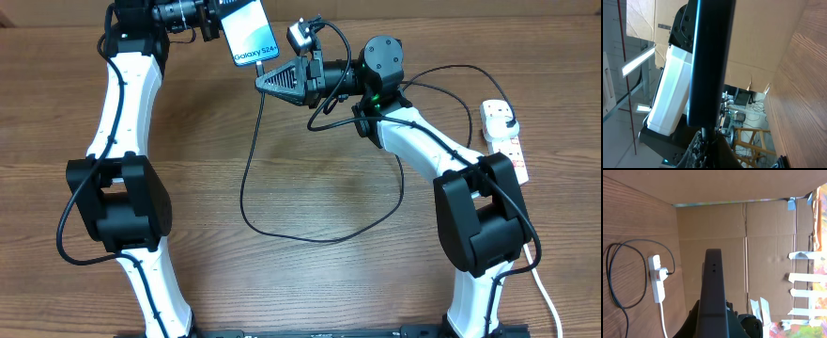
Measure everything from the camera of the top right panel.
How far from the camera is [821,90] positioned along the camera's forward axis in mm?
432

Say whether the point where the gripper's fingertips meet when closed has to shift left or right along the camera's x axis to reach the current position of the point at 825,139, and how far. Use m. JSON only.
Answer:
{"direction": "right", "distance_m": 0.277}

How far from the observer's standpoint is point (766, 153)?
2.263 m

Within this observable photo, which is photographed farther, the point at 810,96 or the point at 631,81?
the point at 631,81

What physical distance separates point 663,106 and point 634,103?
4.485 m

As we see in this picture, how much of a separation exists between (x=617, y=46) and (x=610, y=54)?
0.254 meters

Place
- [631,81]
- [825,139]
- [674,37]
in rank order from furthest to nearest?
1. [631,81]
2. [825,139]
3. [674,37]

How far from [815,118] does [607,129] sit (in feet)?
14.535

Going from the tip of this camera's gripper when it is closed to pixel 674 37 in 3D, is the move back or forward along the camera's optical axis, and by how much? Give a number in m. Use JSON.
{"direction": "forward", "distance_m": 0.117}

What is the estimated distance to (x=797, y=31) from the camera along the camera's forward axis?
0.667m

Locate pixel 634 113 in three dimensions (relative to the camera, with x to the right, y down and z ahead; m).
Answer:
(-2.317, 0.848, 4.293)

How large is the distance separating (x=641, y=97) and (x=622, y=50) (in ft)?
4.786

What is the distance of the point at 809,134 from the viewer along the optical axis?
0.435 meters

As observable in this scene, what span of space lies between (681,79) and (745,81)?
0.646 meters

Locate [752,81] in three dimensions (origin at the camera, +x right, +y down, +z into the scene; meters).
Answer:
(0.210, -0.014, 0.841)

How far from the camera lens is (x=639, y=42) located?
363.8 centimetres

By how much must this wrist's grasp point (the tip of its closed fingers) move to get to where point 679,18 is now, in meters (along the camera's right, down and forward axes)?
(-0.046, -0.121, 0.106)

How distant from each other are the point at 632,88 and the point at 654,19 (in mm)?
3621

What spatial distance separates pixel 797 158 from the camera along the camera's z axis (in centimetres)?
46.2

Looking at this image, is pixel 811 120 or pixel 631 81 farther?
pixel 631 81

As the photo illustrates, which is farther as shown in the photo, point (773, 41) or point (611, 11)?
point (611, 11)

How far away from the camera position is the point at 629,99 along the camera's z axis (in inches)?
151.72

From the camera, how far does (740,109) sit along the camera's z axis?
3538 mm

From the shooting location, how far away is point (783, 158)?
525 millimetres

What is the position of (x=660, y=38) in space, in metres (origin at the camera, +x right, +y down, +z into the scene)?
(-0.281, -0.233, 0.771)

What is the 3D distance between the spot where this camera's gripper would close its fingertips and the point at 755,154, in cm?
260.4

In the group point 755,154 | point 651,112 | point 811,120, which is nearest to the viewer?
point 651,112
